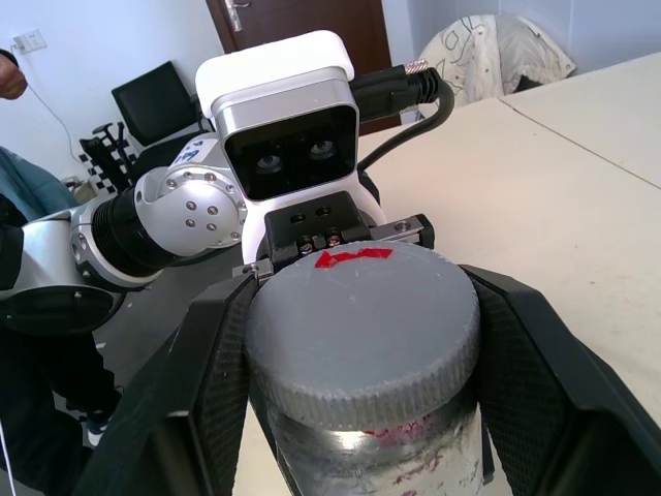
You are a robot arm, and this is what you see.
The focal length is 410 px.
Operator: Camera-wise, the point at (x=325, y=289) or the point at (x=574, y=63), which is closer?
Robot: The point at (x=325, y=289).
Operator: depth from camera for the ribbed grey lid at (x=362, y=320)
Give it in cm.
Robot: 8.1cm.
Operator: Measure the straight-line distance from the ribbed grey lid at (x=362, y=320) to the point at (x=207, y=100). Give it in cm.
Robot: 8.3cm.
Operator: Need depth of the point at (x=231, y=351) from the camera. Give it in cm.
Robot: 7.6cm.
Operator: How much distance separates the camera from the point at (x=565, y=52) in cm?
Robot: 105.7cm.
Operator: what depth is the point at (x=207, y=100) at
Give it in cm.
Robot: 12.1cm.
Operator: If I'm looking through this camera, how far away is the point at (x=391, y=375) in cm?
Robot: 6.9cm.
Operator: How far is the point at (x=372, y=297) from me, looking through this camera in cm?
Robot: 8.6cm.
